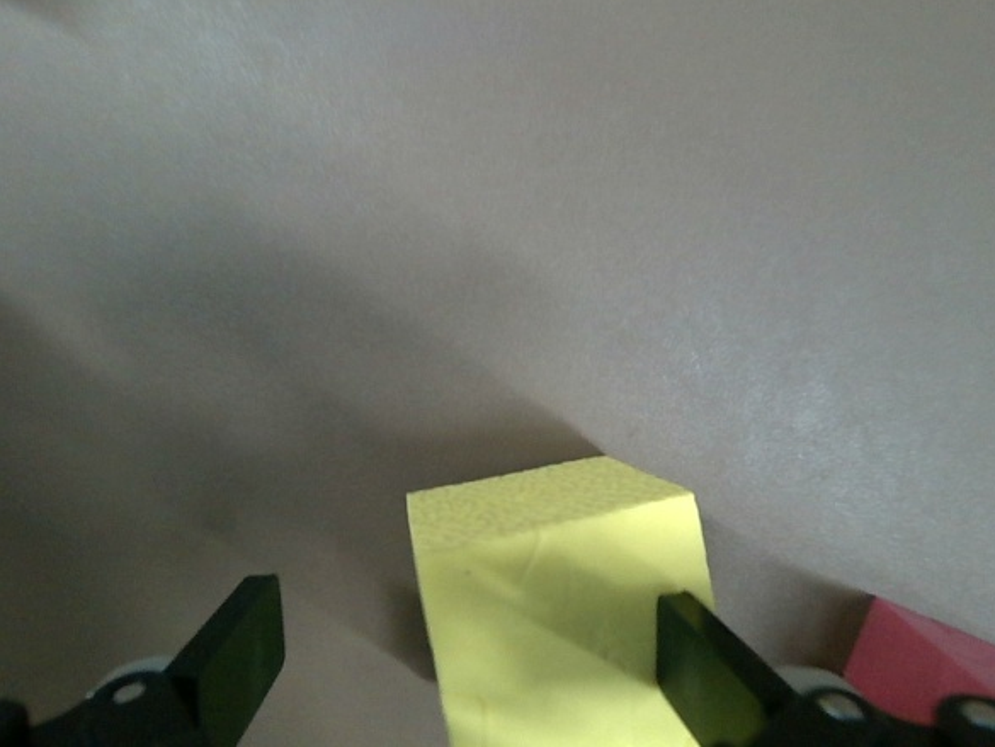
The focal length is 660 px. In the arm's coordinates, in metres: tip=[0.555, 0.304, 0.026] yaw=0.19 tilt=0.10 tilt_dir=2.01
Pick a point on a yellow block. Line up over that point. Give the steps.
Yellow block: at (546, 564)
Where the gripper would land: (475, 581)
Gap right in the picture ≈ 0.017 m
Gap up in the picture ≈ 0.014 m
Picture right, in the arm's axes = (cos(yaw), sin(yaw)) = (cos(0.19), sin(0.19)) = (0.982, 0.189)
Picture up, in the arm's axes = (-sin(yaw), cos(yaw)) = (-0.189, 0.982)
Move = gap right · picture right + gap up · picture up = 0.017 · (0.982, 0.189) + 0.014 · (-0.189, 0.982) = (0.014, 0.017) m
New position = tip + move = (0.555, 0.304) + (0.014, 0.017) = (0.569, 0.321) m
Length of the move = √(0.014² + 0.017²) = 0.022 m
Lined up already (within 0.02 m)? 0.022 ≥ 0.02, so no
